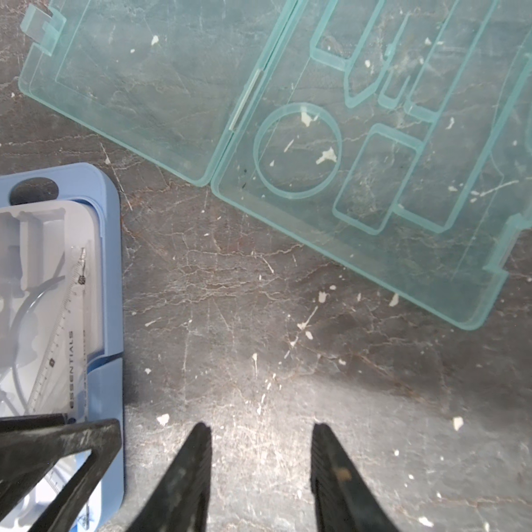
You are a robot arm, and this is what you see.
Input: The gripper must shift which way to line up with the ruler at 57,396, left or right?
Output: Going by the photo, left.
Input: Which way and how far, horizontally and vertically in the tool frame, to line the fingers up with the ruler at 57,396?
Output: It's 11.8 cm left and 4.8 cm down in the gripper's frame.
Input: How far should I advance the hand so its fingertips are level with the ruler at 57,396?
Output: 5.6 cm in the pointing direction.
